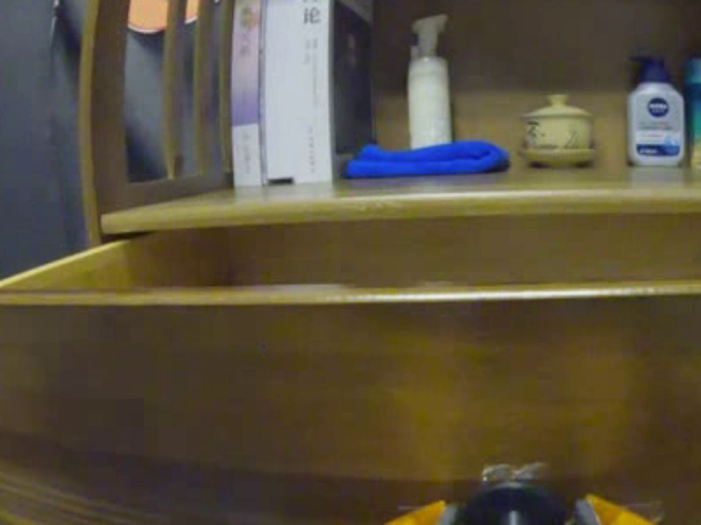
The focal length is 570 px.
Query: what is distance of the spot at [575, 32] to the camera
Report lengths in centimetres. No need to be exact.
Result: 57 cm
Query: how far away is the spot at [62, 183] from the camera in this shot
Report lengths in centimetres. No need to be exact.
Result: 113 cm
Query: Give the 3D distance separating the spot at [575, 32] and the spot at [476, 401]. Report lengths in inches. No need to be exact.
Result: 24 in
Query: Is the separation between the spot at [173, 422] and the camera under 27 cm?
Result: Yes
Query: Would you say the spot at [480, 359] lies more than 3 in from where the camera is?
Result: Yes
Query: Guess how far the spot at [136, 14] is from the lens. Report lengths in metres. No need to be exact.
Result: 1.06 m
